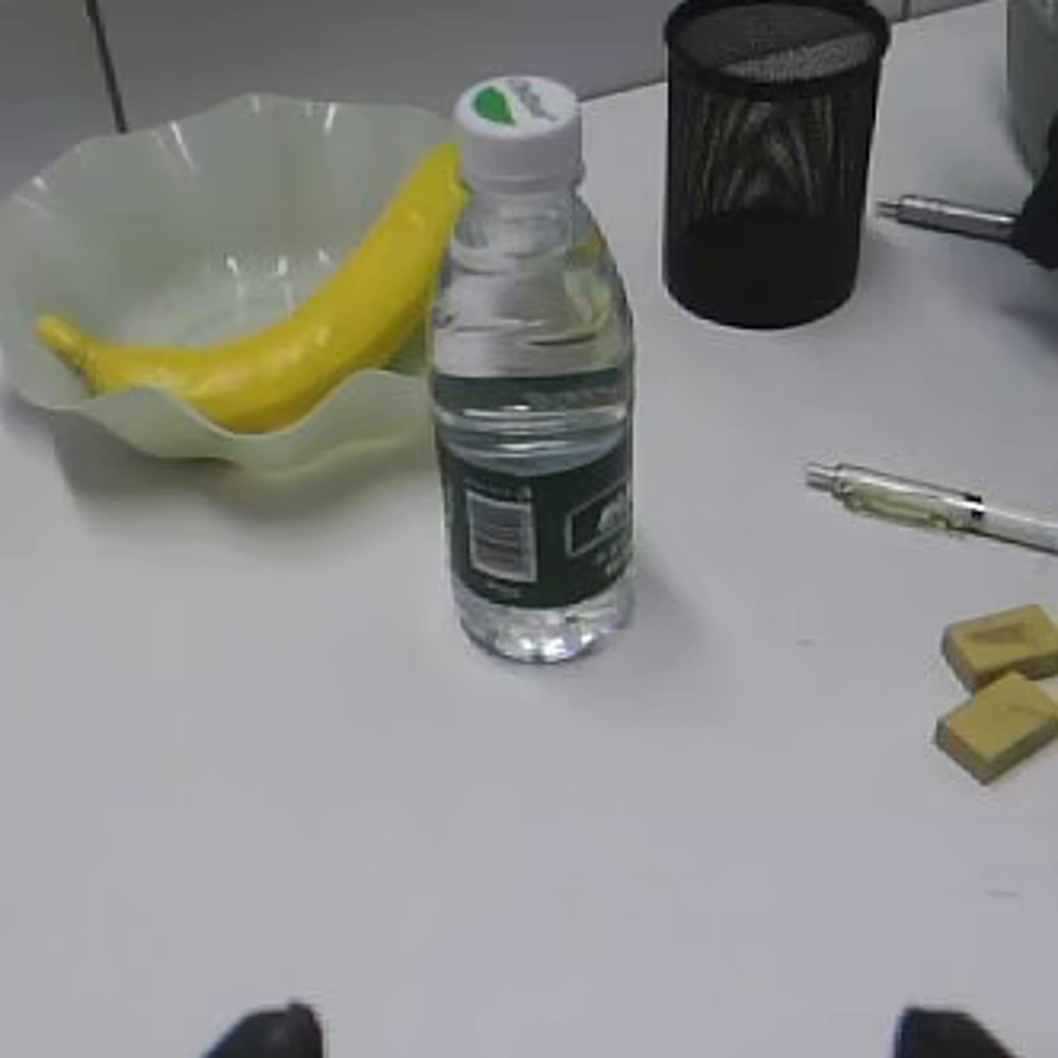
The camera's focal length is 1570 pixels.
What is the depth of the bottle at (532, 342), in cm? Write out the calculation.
Real size ≈ 17.0 cm
Edges: (532, 78), (532, 660)
Apparent size = 660 − 78 = 582 px
Distance from the camera = focal length × real size ÷ apparent size = 1570 × 17.0 ÷ 582 = 45.9 cm
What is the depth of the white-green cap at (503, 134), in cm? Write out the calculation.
Real size ≈ 3.0 cm
Edges: (458, 134), (580, 134)
Apparent size = 580 − 458 = 122 px
Distance from the camera = focal length × real size ÷ apparent size = 1570 × 3.0 ÷ 122 = 38.6 cm
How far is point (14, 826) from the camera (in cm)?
45.3
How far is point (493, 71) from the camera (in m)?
0.723
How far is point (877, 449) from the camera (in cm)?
56.0
